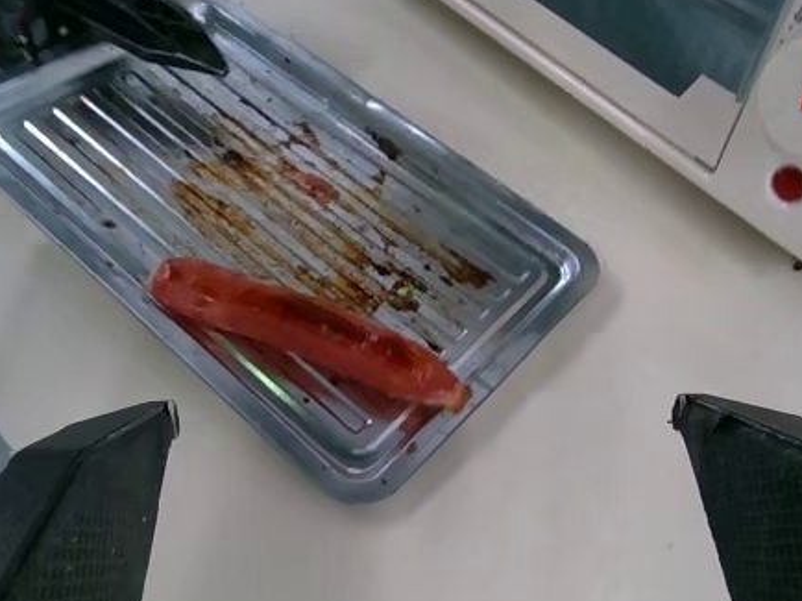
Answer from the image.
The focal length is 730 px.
please estimate depth for the tray
Use cm. Tell me briefly.
Relative to the camera, the tray sits at a depth of 33.0 cm.

how wide would u say the red sausage is
Use cm. Tell me briefly.
The width across the red sausage works out to 2.1 cm.

How long is the red sausage in reality (cm)? Tell me briefly.
The actual length of the red sausage is close to 12.5 cm.

